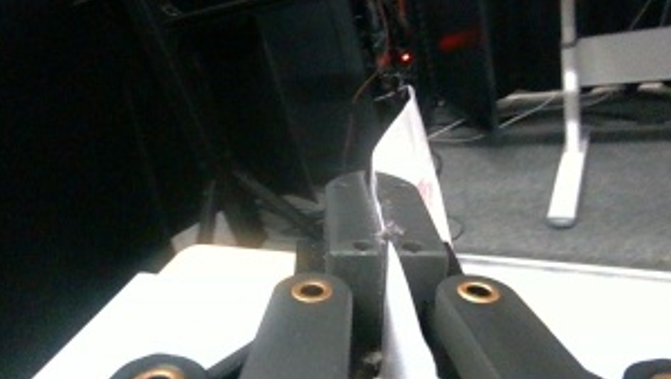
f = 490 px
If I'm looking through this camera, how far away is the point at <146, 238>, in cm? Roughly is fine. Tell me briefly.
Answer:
About 135 cm.
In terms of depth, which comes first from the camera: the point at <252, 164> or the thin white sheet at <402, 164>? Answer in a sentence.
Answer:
That would be the thin white sheet at <402, 164>.
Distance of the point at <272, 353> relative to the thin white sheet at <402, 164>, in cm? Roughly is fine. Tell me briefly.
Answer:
Just about 8 cm.
